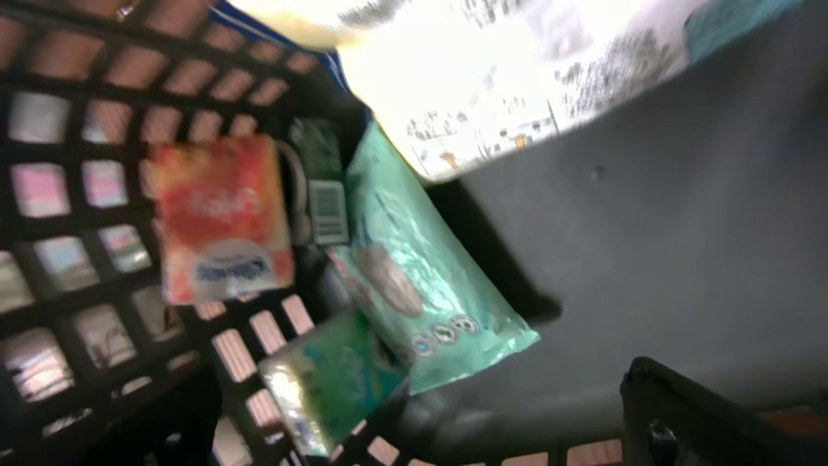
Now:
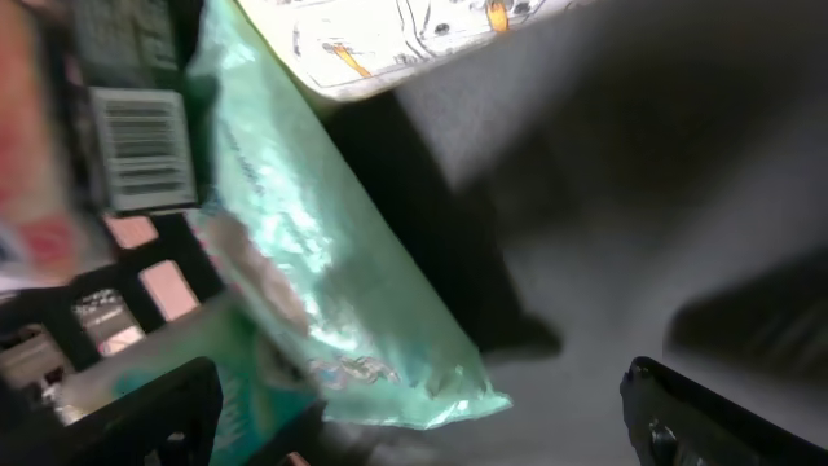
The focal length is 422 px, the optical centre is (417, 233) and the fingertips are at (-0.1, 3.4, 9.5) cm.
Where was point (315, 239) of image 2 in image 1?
[430, 251]
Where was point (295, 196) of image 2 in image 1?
[419, 228]
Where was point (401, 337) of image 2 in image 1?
[477, 300]
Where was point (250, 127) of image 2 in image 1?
[393, 196]
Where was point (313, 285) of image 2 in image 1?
[427, 277]
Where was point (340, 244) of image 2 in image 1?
[444, 253]
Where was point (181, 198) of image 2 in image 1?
[341, 239]
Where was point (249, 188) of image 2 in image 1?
[391, 227]
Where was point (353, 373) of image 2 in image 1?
[442, 338]
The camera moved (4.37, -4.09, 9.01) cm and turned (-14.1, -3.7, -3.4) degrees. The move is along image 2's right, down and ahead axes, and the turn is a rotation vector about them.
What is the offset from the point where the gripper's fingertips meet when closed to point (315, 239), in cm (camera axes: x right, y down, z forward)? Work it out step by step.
Same point in image 1: (430, 251)
Lens distortion: small
Corrected for the turn = (430, 251) rotated by (14.1, 3.7, 3.4) degrees = (460, 147)
Parallax in x = 460 - 315 = 145 px
Pixels from centre = 460 - 417 = 43 px
Depth = (focal length · move right - pixels from centre · move ahead) / parallax = (422 · 4.37 - 43 · 9.01) / 145 = (1844.14 - 387.43) / 145 = 1456.71 / 145 = 10.0 cm
Right of the camera = (x - centre x) · depth / focal length = (315 - 417) · 10.0 / 422 = -2.4 cm
Down from the camera = (y - centre y) · depth / focal length = (239 - 233) · 10.0 / 422 = 0.1 cm
From the fingertips = (right, down, depth) - fingertips = (-2.4, 0.1, 10.0) - (-0.1, 3.4, 9.5) = (-2.3, -3.3, 0.5) cm
If I closed now, would that point be between the fingertips? no
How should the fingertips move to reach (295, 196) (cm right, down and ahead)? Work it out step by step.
Same point in image 1: (419, 228)
Lens distortion: small
Corrected for the turn = (419, 228) rotated by (14.1, 3.7, 3.4) degrees = (450, 123)
Parallax in x = 450 - 295 = 155 px
Pixels from centre = 450 - 417 = 33 px
Depth = (focal length · move right - pixels from centre · move ahead) / parallax = (422 · 4.37 - 33 · 9.01) / 155 = (1844.14 - 297.33) / 155 = 1546.81 / 155 = 10.0 cm
Right of the camera = (x - centre x) · depth / focal length = (295 - 417) · 10.0 / 422 = -2.9 cm
Down from the camera = (y - centre y) · depth / focal length = (196 - 233) · 10.0 / 422 = -0.9 cm
From the fingertips = (right, down, depth) - fingertips = (-2.9, -0.9, 10.0) - (-0.1, 3.4, 9.5) = (-2.8, -4.3, 0.5) cm
If I closed now, would that point be between the fingertips? no
